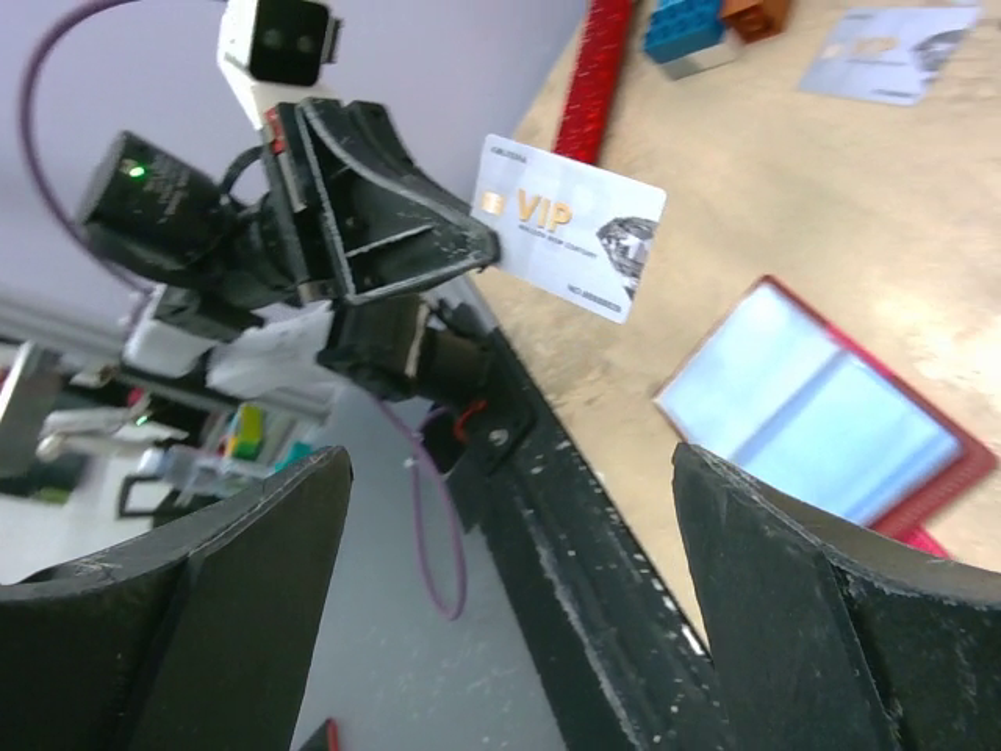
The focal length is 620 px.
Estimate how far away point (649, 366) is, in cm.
41.5
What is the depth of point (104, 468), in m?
2.821
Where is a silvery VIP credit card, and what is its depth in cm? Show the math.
Location: (574, 222)
Edges: (538, 287), (579, 162)
Apparent size = √((579 − 538)² + (287 − 162)²) = 132 px
Physical size ≈ 5.3 cm
Distance from the camera = focal length × physical size ÷ apparent size = 620 × 5.3 ÷ 132 = 24.9 cm
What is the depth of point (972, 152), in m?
0.292
